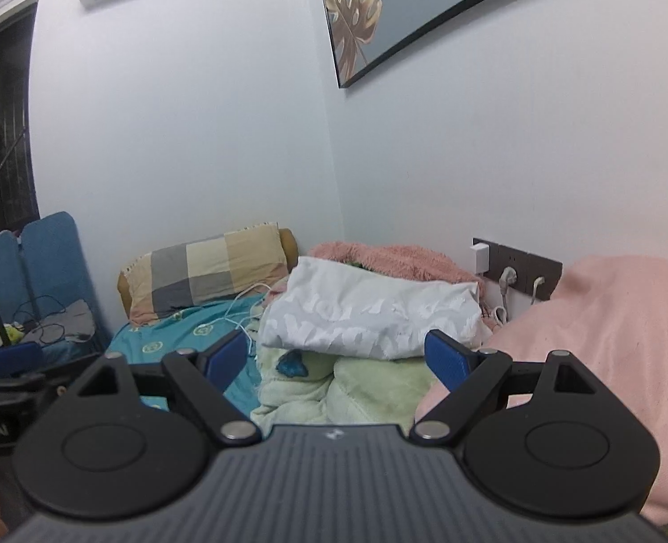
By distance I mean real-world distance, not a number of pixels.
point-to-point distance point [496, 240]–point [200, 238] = 126.2 cm
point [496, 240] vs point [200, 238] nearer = point [496, 240]
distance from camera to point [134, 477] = 3.9 cm
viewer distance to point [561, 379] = 7.7 cm
